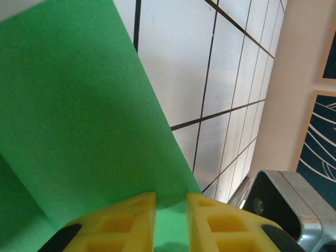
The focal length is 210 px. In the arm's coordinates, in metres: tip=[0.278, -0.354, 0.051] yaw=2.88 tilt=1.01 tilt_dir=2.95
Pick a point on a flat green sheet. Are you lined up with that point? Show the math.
Flat green sheet: pixel (79, 105)
Spot straight below the gripper: (170, 202)
Gap right in the image: about -0.018 m
Gap up in the image: about 0.046 m
Image right, in the arm's axes = (cos(yaw), sin(yaw)) = (cos(2.88), sin(2.88)) = (-0.966, 0.259)
Image up, in the arm's axes = (-sin(yaw), cos(yaw)) = (-0.259, -0.966)
Move = gap right * image right + gap up * image up = -0.018 * (-0.966, 0.259) + 0.046 * (-0.259, -0.966) = (0.005, -0.049) m
Target = tip + move = (0.278, -0.354) + (0.005, -0.049) = (0.283, -0.403) m
Length of the move = sqrt(0.005^2 + (-0.049)^2) = 0.049 m
Lined up (within 0.02 m)? 0.049 >= 0.02, so no
